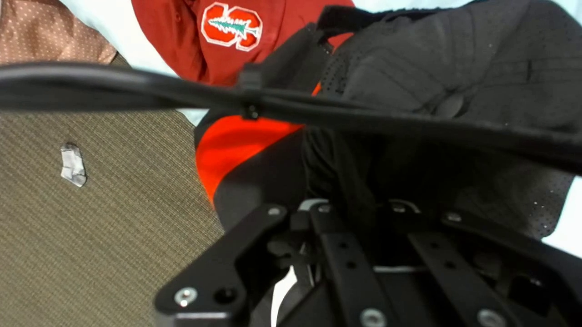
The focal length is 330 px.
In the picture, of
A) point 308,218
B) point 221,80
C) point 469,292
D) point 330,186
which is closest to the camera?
point 469,292

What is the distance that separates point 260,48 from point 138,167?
3.578 ft

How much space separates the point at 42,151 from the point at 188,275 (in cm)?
148.0

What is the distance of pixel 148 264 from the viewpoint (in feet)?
4.269

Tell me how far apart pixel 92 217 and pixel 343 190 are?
1.409 meters

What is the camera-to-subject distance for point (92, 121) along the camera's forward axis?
4.022 feet

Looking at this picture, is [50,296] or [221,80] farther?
[50,296]

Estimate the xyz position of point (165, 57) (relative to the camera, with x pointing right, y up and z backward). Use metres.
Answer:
(-0.131, 0.109, -0.341)

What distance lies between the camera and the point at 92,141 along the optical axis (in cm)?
124.2

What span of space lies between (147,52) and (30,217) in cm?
130.4

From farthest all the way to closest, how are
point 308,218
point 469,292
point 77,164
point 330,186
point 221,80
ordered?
1. point 77,164
2. point 221,80
3. point 330,186
4. point 308,218
5. point 469,292

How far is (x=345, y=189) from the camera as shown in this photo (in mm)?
140

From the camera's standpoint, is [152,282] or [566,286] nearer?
[566,286]

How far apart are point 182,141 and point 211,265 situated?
1.219 m

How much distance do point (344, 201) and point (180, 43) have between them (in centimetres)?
26.4

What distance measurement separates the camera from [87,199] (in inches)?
50.47

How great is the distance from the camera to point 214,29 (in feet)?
1.035

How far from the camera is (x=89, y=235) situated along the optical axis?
4.267ft

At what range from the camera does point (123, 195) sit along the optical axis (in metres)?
1.273

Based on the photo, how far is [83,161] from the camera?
126.1 centimetres

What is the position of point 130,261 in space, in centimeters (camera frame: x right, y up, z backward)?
(-63.4, -38.0, -130.3)

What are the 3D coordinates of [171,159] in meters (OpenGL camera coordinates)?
(-0.459, 0.019, -1.256)

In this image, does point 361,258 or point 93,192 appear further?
point 93,192
